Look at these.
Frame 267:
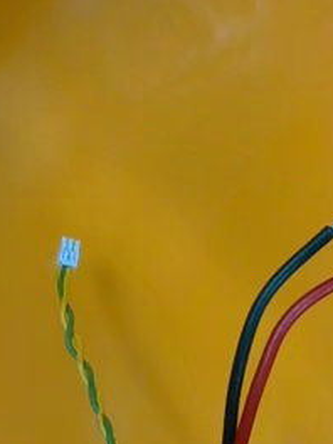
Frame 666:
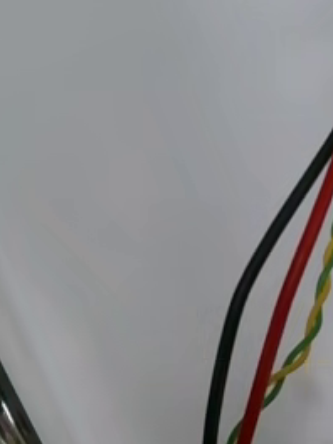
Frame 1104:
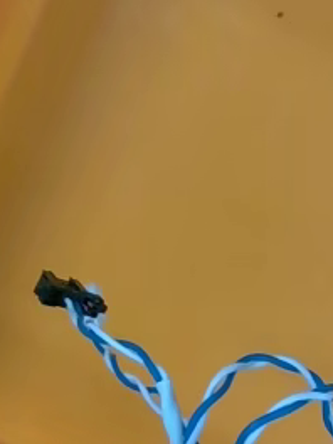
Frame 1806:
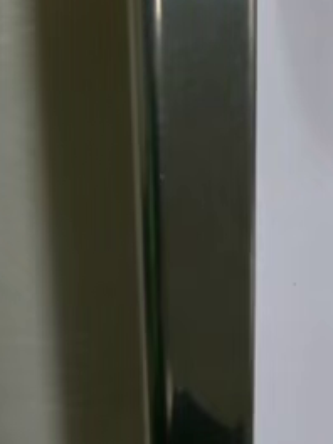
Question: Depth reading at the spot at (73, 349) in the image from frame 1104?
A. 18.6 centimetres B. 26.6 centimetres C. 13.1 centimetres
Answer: B

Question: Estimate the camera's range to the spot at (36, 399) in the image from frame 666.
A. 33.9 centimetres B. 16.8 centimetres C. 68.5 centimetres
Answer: B

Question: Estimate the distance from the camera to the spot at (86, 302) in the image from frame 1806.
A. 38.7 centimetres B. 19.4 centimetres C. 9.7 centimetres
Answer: C

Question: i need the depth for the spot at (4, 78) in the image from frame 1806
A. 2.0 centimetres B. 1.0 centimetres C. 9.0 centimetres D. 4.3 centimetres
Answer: C

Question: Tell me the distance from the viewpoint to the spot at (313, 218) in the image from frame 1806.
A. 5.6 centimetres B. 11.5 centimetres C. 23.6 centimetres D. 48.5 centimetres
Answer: B

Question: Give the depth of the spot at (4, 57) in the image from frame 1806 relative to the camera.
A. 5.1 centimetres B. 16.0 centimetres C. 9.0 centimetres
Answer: C

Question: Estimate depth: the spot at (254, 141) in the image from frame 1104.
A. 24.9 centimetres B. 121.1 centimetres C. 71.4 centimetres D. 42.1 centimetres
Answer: A

